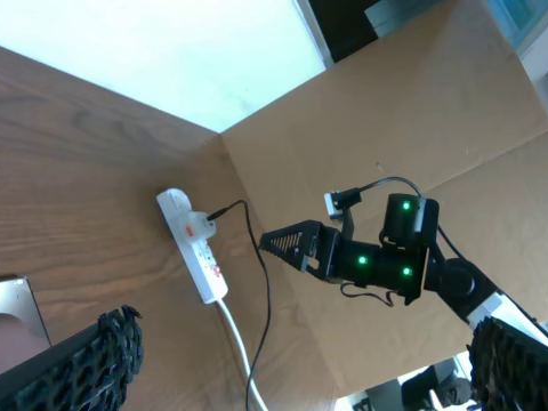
**Question:** Does the point at x=540, y=171 fall at a range of less than 200 cm from the camera?
**Answer:** yes

**Question:** From this vantage point, how far off is the point at x=182, y=322?
**Answer:** 56.9 cm

**Question:** 78 cm — is the point at x=19, y=287 closer than that to the camera?
**Answer:** yes

**Question:** Let me know the depth of the point at x=357, y=29.
**Answer:** 94.3 cm

